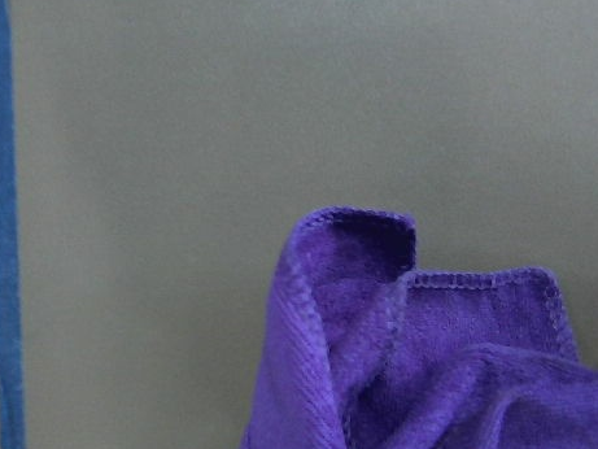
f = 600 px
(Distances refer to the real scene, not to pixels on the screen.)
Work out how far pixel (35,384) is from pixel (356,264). 121 mm
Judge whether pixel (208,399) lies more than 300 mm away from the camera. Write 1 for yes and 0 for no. 0
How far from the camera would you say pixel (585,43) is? 204 mm
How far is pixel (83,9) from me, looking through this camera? 208 mm
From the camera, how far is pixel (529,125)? 205 mm
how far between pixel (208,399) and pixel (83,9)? 141 mm
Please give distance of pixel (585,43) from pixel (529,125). 32 mm
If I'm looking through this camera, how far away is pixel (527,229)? 205 mm
